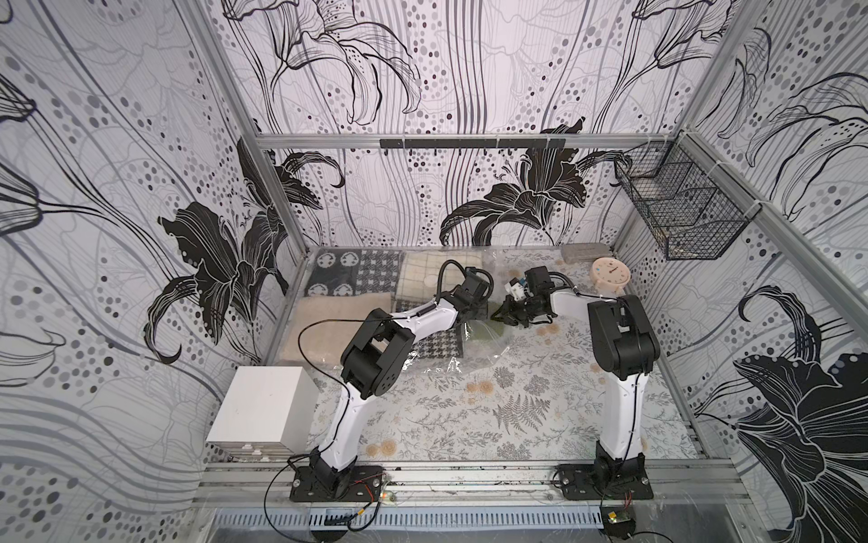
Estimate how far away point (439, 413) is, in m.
0.856
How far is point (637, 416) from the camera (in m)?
0.616
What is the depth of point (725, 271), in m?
0.801
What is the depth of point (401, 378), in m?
0.915
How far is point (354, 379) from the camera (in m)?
0.582
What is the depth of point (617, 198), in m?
1.118
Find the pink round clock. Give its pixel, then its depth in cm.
(609, 270), 112.8 cm
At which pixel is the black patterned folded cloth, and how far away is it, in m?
(331, 271), 1.114 m
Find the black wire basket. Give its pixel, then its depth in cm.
(690, 200), 90.9 cm
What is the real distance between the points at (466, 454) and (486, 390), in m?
0.167
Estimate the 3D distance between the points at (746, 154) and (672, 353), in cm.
55.5
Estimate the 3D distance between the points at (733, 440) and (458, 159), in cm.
100.3
